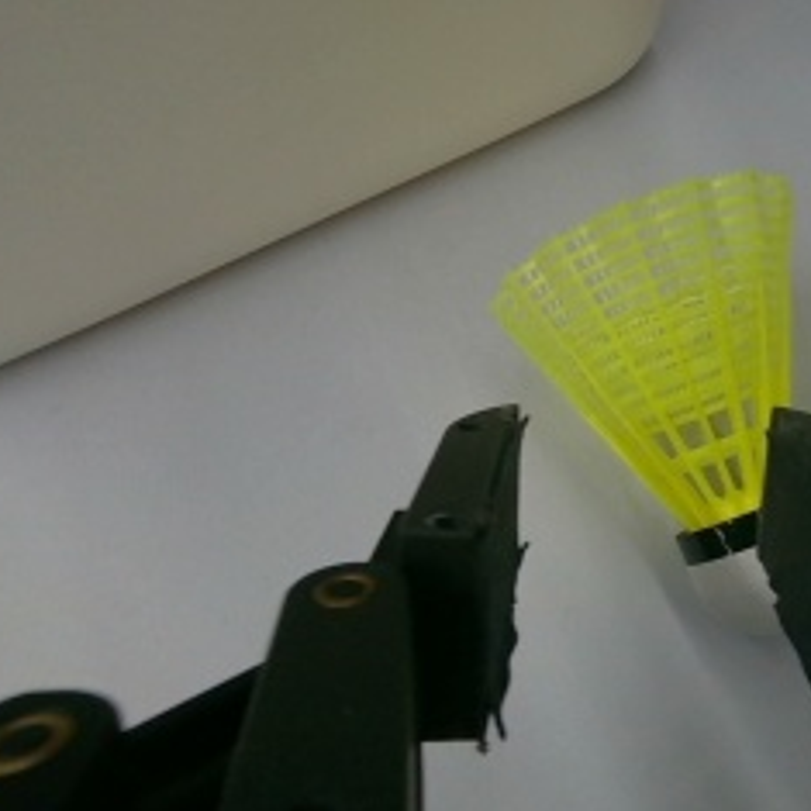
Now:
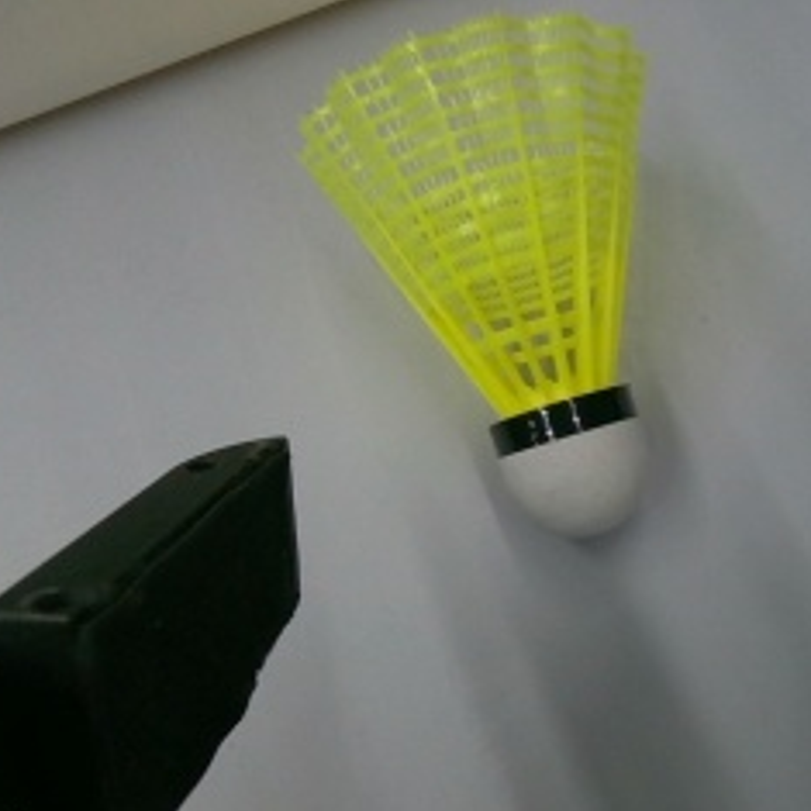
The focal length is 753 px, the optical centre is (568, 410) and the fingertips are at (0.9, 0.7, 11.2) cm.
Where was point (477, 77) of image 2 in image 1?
[674, 231]
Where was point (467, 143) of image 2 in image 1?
[668, 287]
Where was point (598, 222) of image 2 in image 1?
[775, 346]
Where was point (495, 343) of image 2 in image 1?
[689, 460]
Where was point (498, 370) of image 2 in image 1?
[691, 485]
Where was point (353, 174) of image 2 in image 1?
[554, 318]
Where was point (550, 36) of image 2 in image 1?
[730, 191]
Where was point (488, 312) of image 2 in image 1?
[684, 432]
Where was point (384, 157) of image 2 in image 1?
[590, 303]
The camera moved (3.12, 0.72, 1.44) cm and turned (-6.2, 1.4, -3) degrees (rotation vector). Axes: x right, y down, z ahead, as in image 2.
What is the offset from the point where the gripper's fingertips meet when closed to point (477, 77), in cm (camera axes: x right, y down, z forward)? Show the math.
Match in image 1: (674, 231)
Lens distortion: small
Corrected for the turn = (674, 231) rotated by (6.2, -1.4, 3) degrees = (670, 149)
Disparity in x = 670 − 477 = 193 px
Pixels from centre = 670 − 568 = 102 px
Depth = (focal length × move right − pixels from centre × move ahead) / disparity = (753 × 3.12 − 102 × 1.44) / 193 = (2349.36 − 146.88) / 193 = 2202.48 / 193 = 11.4 cm
Right of the camera = (x − centre x) × depth / focal length = (477 − 568) × 11.4 / 753 = -1.4 cm
Down from the camera = (y − centre y) × depth / focal length = (77 − 410) × 11.4 / 753 = -5.0 cm
From the fingertips = (right, down, depth) − fingertips = (-1.4, -5.0, 11.4) − (0.9, 0.7, 11.2) = (-2.3, -5.7, 0.2) cm
Between the fingers? no
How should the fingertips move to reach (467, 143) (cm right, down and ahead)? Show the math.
Match in image 1: (668, 287)
Lens distortion: small
Corrected for the turn = (668, 287) rotated by (6.2, -1.4, 3) degrees = (660, 207)
Disparity in x = 660 − 467 = 193 px
Pixels from centre = 660 − 568 = 92 px
Depth = (focal length × move right − pixels from centre × move ahead) / disparity = (753 × 3.12 − 92 × 1.44) / 193 = (2349.36 − 132.48) / 193 = 2216.88 / 193 = 11.5 cm
Right of the camera = (x − centre x) × depth / focal length = (467 − 568) × 11.5 / 753 = -1.5 cm
Down from the camera = (y − centre y) × depth / focal length = (143 − 410) × 11.5 / 753 = -4.1 cm
From the fingertips = (right, down, depth) − fingertips = (-1.5, -4.1, 11.5) − (0.9, 0.7, 11.2) = (-2.4, -4.8, 0.3) cm
Between the fingers? no
